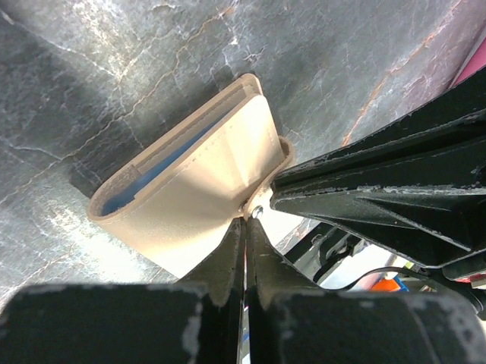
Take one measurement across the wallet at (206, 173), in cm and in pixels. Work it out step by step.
Actual size ≈ 7.1 cm
Opposite edges: (127, 243), (271, 117)
Size in pixels = √((271 - 127)² + (243 - 117)²) = 191 px
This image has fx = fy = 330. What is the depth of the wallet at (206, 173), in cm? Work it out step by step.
Depth = focal length × actual size / size in pixels = 330 × 7.1 / 191 = 12.3 cm
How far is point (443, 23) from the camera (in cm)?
21.2
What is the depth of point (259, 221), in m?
0.150
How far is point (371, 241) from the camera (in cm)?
14.6
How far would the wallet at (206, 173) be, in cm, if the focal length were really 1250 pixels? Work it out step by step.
Depth = focal length × actual size / size in pixels = 1250 × 7.1 / 191 = 46.5 cm
